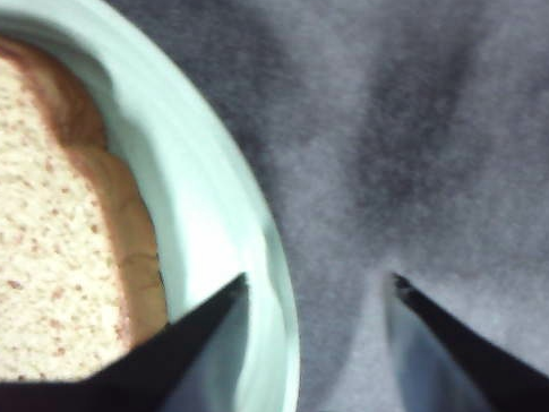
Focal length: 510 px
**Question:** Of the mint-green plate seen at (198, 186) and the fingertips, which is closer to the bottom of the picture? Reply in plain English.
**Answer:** The fingertips are closer to the bottom edge than the mint-green plate seen at (198, 186).

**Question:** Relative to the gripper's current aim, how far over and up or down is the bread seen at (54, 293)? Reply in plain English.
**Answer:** 7.2 cm left and 0.6 cm down.

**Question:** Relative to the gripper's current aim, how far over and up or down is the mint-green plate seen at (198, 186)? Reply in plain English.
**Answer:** 3.3 cm left and 2.2 cm up.

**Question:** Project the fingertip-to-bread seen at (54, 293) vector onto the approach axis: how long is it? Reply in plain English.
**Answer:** Roughly 0.5 cm.

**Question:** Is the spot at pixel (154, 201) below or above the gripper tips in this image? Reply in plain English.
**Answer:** The spot at pixel (154, 201) appears above the gripper tips in the image.

